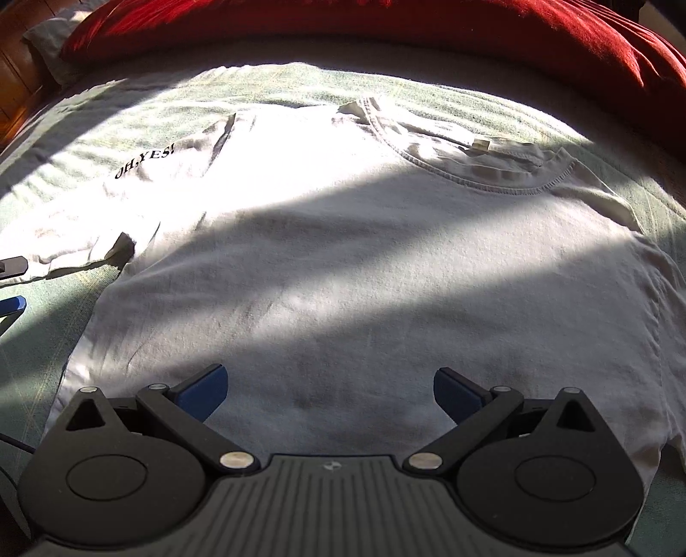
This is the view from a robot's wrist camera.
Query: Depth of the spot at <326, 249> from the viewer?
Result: Somewhere near 20.2 cm.
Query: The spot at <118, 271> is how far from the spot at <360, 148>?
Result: Looks like 22.8 cm.
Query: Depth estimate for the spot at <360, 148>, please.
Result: The spot at <360, 148> sits about 24.3 cm away.
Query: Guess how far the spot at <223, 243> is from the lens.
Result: 21.6 cm.
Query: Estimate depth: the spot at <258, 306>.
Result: It's roughly 19.0 cm from the lens.
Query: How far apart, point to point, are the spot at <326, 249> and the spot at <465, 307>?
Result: Roughly 9.3 cm.
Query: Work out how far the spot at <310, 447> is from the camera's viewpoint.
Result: 15.6 cm.
